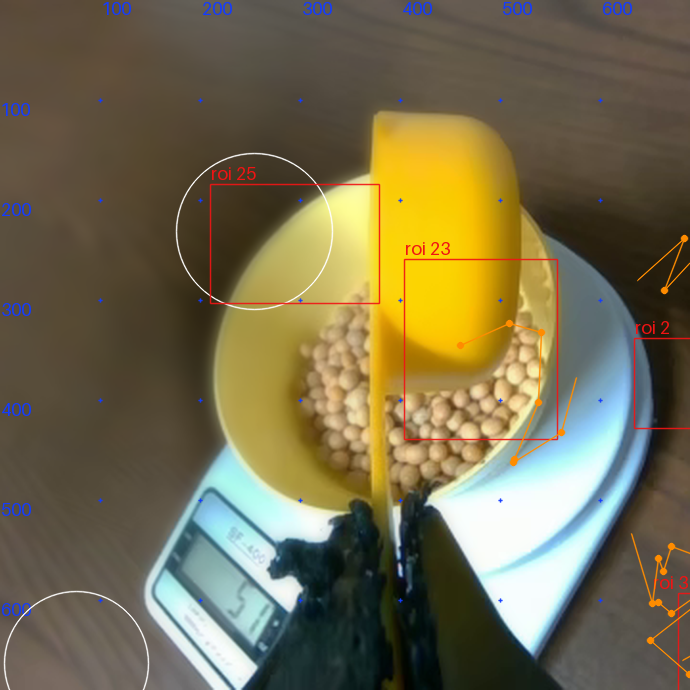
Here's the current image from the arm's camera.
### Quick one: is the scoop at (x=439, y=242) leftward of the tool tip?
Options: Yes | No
No

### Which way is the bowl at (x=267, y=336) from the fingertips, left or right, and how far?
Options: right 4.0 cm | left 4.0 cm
left 4.0 cm

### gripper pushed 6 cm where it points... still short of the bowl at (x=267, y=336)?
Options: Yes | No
Yes

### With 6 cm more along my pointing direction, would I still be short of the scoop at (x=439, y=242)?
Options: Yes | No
No

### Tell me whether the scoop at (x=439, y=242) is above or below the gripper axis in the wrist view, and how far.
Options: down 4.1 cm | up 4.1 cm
up 4.1 cm

